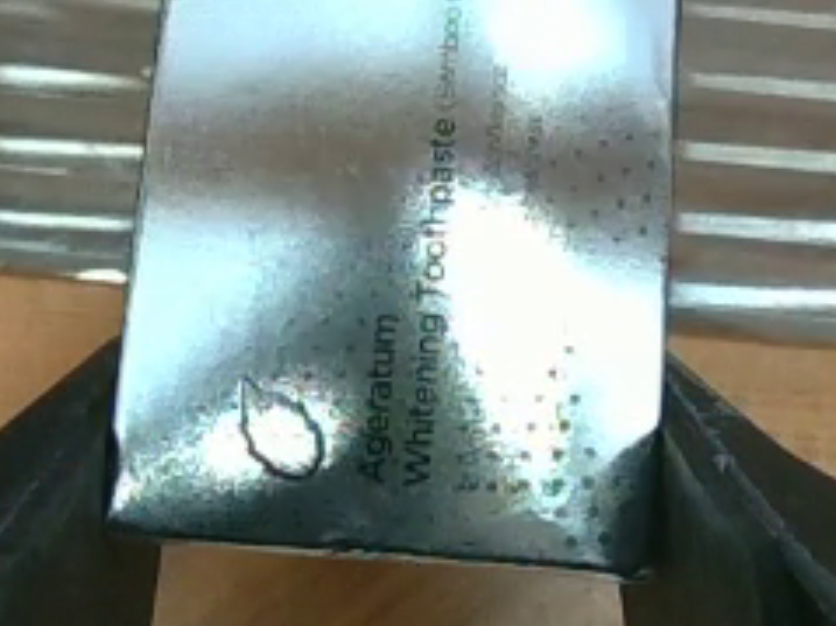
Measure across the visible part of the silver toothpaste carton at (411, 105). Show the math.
Real span ≈ 4.6 cm
Edges: (155, 86), (671, 126)
Span in the image = √((671 − 155)² + (126 − 86)²) = 518 px
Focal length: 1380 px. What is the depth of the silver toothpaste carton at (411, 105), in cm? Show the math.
Distance = focal length × real span / span in the image = 1380 × 4.6 / 518 = 12.3 cm
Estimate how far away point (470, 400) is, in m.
0.120
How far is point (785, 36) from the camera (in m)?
0.204
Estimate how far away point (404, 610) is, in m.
0.193
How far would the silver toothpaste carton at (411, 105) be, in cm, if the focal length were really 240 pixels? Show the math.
Distance = focal length × real span / span in the image = 240 × 4.6 / 518 = 2.1 cm
